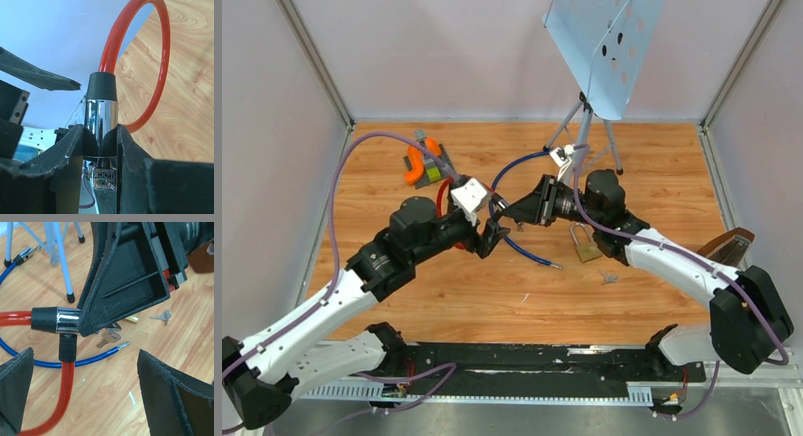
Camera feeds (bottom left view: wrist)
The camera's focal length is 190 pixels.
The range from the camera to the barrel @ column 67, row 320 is 163 millimeters.
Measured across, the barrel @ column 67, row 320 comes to 22 millimeters.
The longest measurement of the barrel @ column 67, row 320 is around 39 millimeters.
